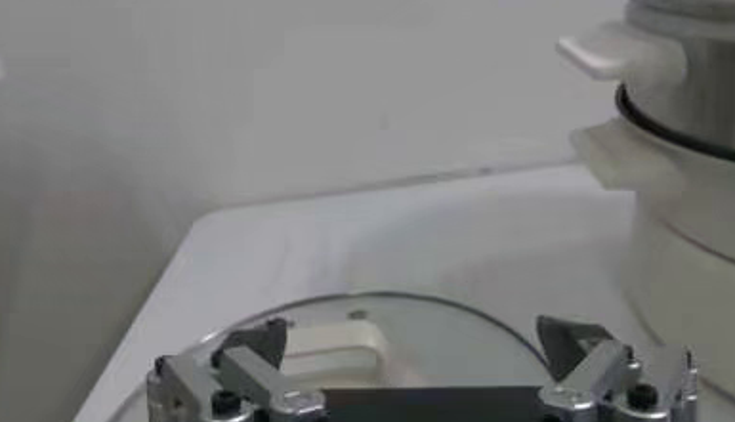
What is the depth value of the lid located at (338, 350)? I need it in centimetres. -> 34.2cm
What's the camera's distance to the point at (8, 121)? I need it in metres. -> 0.699m
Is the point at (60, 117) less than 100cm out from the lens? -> Yes
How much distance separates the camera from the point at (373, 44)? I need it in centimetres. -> 64.8cm
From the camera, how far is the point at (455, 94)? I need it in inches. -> 26.3in
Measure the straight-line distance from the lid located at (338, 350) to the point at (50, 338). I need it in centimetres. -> 63.4cm
